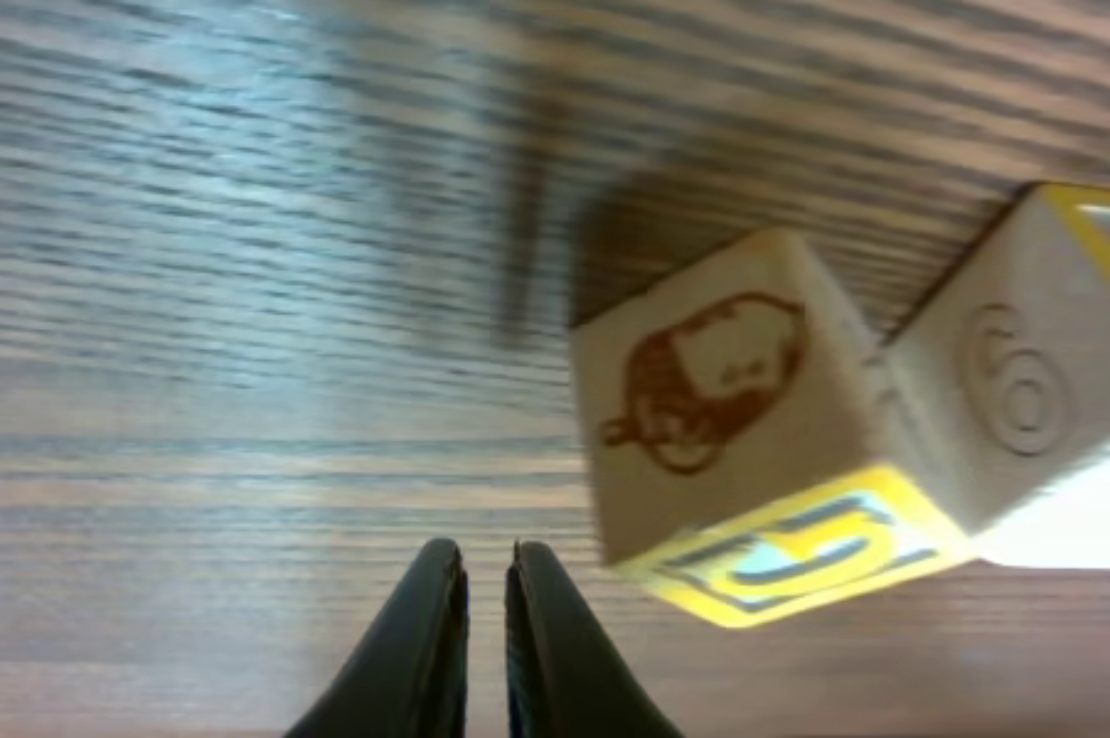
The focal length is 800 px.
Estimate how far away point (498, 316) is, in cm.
9.7
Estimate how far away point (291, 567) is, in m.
0.149
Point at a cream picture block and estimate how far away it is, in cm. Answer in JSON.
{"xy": [1084, 355], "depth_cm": 7.7}
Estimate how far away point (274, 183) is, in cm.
7.9
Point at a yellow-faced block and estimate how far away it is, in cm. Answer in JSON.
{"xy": [761, 466], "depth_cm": 7.6}
